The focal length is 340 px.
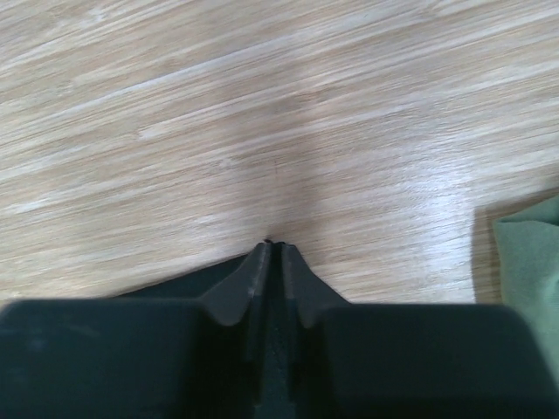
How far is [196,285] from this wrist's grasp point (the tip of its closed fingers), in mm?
44

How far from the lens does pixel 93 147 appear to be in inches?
6.07

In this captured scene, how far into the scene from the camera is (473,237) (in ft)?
0.455

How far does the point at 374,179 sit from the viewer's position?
0.456ft

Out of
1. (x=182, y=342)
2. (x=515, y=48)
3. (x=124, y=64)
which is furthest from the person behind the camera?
(x=124, y=64)

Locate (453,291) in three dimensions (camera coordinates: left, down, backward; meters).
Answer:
(-0.074, 0.036, -0.146)

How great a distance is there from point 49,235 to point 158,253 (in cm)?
5.8

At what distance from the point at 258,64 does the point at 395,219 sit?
3.29 inches

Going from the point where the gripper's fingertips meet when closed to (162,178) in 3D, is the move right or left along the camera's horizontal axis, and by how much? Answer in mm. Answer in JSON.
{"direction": "left", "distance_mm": 50}

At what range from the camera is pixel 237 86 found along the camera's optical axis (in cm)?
13.8

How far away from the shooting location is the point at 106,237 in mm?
165

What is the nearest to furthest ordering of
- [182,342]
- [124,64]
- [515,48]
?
1. [182,342]
2. [515,48]
3. [124,64]

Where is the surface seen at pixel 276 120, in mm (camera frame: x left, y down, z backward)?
(2, -36, -139)

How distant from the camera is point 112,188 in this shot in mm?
158

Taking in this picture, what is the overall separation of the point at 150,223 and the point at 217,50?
82mm

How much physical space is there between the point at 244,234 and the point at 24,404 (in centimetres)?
12.5

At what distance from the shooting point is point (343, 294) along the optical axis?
15.4 centimetres

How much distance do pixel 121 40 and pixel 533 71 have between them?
0.521 ft

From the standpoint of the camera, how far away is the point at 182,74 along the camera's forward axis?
14.0 cm

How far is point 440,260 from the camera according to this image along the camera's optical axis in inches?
5.64

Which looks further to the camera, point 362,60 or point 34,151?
point 34,151

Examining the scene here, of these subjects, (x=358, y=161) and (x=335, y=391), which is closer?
(x=335, y=391)

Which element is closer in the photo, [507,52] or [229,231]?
[507,52]

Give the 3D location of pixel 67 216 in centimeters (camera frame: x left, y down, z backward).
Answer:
(10.4, 0.4, -16.5)

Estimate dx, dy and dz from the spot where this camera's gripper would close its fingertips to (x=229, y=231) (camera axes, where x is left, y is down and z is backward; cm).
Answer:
(2.0, -0.8, -0.5)

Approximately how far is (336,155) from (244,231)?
0.172 feet

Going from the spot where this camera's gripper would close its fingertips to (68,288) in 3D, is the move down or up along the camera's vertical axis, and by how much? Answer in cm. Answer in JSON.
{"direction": "down", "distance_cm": 2.3}
